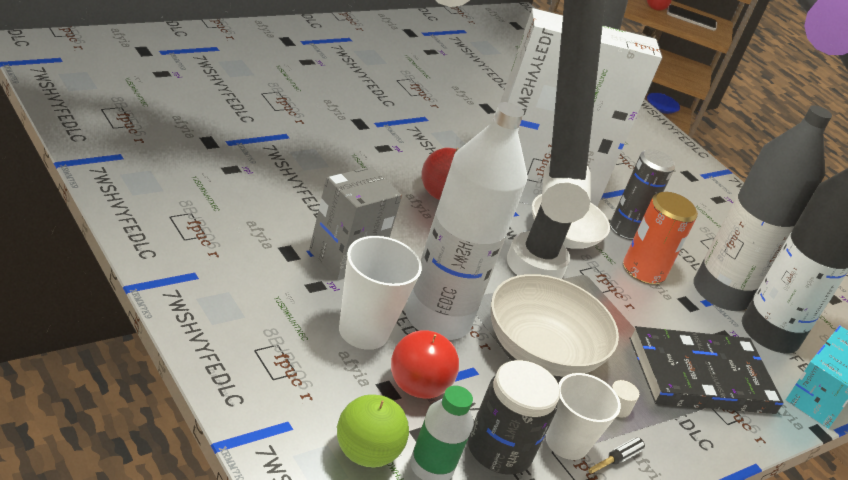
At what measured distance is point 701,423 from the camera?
52.04 inches

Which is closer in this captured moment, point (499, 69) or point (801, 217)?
point (801, 217)

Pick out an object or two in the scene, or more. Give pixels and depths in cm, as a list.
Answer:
- bottle (764, 213): 142.9 cm

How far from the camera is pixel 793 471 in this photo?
7.782 feet

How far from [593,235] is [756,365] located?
0.993ft

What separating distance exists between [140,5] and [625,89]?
31.24 inches

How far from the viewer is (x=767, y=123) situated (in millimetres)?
3735

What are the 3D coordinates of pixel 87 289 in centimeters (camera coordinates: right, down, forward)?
(-64.7, 9.5, 205.4)

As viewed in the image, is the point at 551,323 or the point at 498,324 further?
the point at 551,323

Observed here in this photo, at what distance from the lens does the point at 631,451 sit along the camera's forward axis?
4.040 feet

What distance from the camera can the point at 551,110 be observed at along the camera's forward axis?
151.2 centimetres

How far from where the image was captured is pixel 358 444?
1095mm

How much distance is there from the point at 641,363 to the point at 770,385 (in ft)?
0.554

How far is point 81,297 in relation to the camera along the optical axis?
6.754 feet

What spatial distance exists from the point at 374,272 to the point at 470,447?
24.5cm

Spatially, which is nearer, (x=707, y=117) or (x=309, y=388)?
(x=309, y=388)

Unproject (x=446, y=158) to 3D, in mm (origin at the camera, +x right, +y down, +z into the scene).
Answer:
(32, -116, 1520)

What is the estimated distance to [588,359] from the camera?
4.398ft
